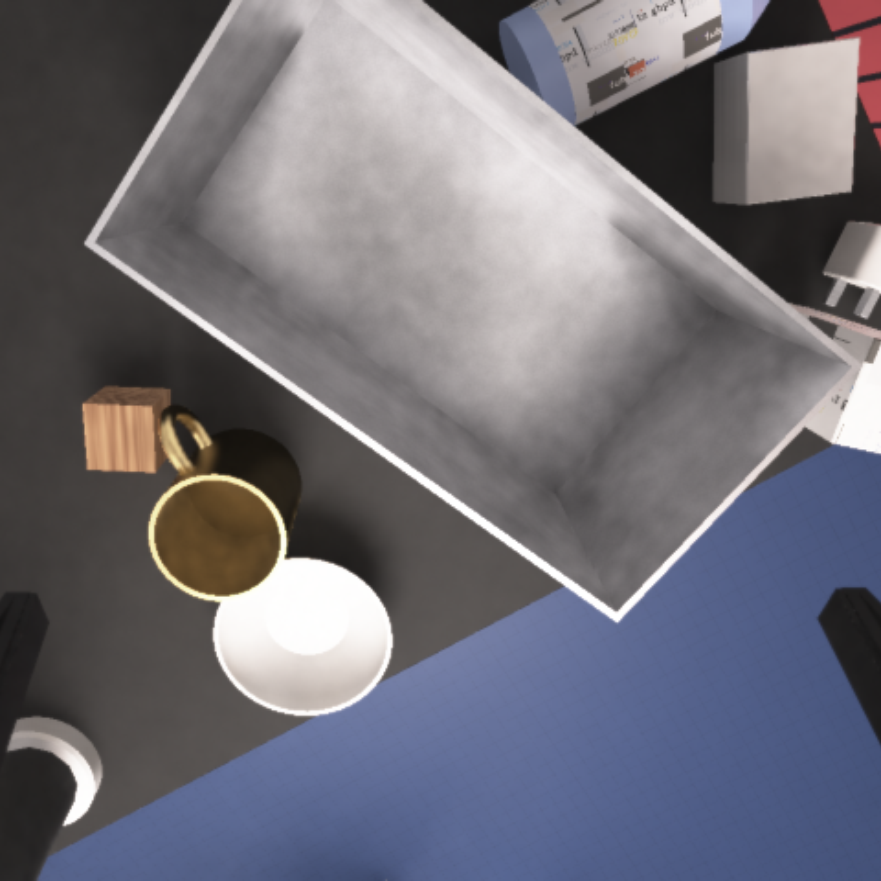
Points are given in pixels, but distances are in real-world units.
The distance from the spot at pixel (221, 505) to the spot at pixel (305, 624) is 10.7 centimetres.
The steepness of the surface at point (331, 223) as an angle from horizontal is 0°.
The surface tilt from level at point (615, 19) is 10°.
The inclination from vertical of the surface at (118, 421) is 90°.
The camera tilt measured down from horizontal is 72°.
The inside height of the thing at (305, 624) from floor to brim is 2.9 centimetres.
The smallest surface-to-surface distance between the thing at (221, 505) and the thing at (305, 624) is 0.7 centimetres.
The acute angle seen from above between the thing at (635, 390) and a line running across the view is 38°.
